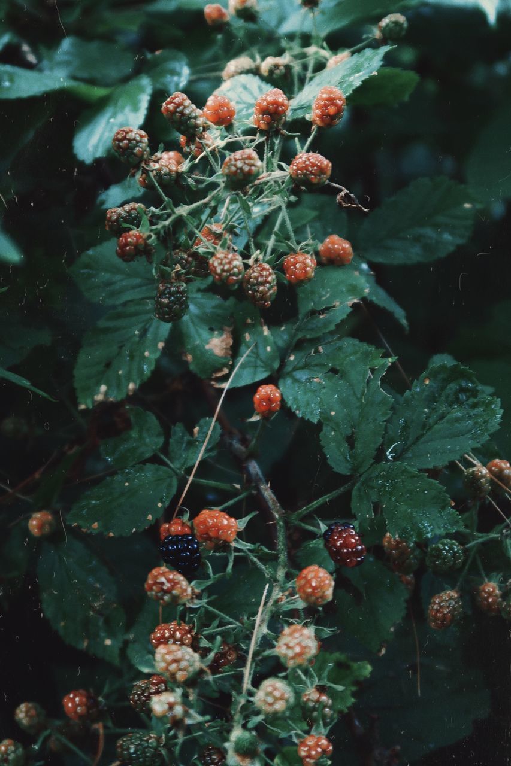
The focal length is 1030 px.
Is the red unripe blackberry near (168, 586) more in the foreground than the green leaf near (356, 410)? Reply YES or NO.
YES
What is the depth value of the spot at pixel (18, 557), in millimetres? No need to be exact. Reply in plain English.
From the lens, the spot at pixel (18, 557) is about 403 mm away.
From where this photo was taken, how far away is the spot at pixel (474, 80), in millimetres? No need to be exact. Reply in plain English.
Along the camera's viewing axis, the spot at pixel (474, 80) is 462 mm out.
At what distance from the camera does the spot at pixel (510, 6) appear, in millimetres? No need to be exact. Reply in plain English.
From where the picture was taken, the spot at pixel (510, 6) is about 439 mm away.
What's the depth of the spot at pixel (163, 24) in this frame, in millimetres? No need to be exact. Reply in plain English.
From where the picture was taken, the spot at pixel (163, 24) is about 472 mm away.
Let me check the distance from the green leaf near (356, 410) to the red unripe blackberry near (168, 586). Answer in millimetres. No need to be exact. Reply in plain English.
The green leaf near (356, 410) and the red unripe blackberry near (168, 586) are 96 mm apart.
